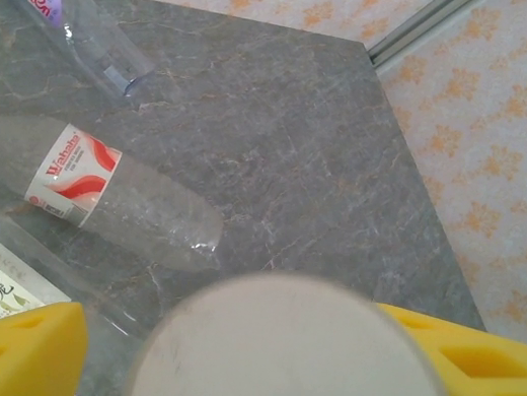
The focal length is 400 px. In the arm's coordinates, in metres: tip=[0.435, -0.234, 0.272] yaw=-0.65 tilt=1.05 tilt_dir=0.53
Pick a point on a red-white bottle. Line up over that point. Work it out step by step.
Red-white bottle: at (88, 191)
Spot straight below the gripper: (32, 361)
Offset right in the image ≈ 0.008 m
Offset up in the image ≈ 0.113 m
Image right, in the arm's axes = (cos(yaw), sin(yaw)) = (cos(-0.65), sin(-0.65)) = (0.796, -0.605)
Image up, in the arm's axes = (-sin(yaw), cos(yaw)) = (0.605, 0.796)
Move = offset right · image right + offset up · image up = 0.008 · (0.796, -0.605) + 0.113 · (0.605, 0.796) = (0.075, 0.085) m
Goal = tip + move = (0.435, -0.234) + (0.075, 0.085) = (0.510, -0.149) m
Length of the move = √(0.075² + 0.085²) = 0.113 m
Lined up before the move (within 0.02 m)? 0.113 ≥ 0.02, so no
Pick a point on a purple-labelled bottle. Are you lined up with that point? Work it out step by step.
Purple-labelled bottle: at (58, 10)
Spot straight below the gripper: (32, 361)
Offset right in the image ≈ -0.042 m, ignoring height (the point only appears right of the landing spot because of the viewpoint)
Offset up in the image ≈ 0.282 m
Image right, in the arm's axes = (cos(yaw), sin(yaw)) = (cos(-0.65), sin(-0.65)) = (0.796, -0.605)
Image up, in the arm's axes = (-sin(yaw), cos(yaw)) = (0.605, 0.796)
Move = offset right · image right + offset up · image up = -0.042 · (0.796, -0.605) + 0.282 · (0.605, 0.796) = (0.137, 0.250) m
Goal = tip + move = (0.435, -0.234) + (0.137, 0.250) = (0.572, 0.016) m
Length of the move = √(0.137² + 0.250²) = 0.285 m
Lined up (within 0.02 m)? 0.285 ≥ 0.02, so no
